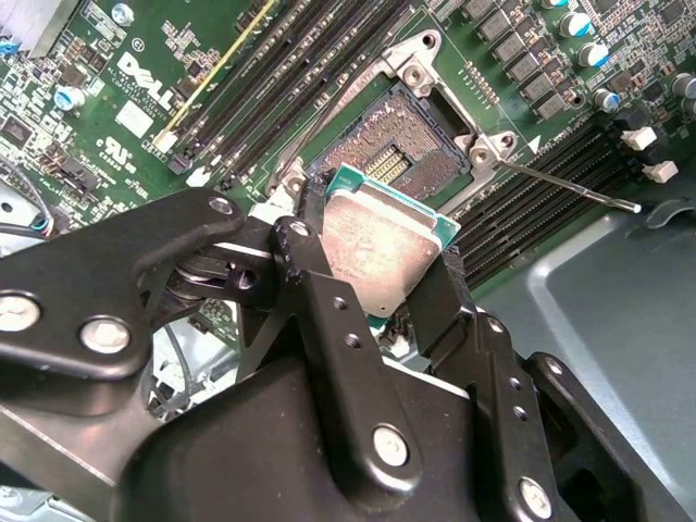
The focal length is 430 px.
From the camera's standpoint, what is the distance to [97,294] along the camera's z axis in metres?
0.067

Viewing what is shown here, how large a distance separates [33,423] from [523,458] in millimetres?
76

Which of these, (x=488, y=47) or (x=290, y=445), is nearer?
(x=290, y=445)

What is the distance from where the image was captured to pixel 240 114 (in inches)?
7.40

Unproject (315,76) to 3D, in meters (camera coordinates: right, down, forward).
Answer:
(-0.013, -0.076, 0.180)

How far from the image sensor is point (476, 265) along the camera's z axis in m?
0.224

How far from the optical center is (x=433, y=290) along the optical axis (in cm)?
14.3

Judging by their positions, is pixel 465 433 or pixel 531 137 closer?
pixel 465 433

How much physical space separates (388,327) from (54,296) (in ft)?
0.600

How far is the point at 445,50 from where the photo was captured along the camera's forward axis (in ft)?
0.575

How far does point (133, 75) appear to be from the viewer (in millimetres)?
184

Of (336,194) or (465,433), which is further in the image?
(336,194)

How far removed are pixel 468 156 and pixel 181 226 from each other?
14.2 cm

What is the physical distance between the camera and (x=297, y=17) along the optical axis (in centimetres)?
16.9

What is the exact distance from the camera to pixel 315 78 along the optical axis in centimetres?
18.0

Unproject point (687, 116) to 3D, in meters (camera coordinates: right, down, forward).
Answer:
(0.149, -0.062, 0.186)

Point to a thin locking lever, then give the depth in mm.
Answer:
[572, 187], 160 mm

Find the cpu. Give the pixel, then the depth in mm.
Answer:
(384, 241), 144 mm

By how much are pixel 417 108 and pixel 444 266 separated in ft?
0.265
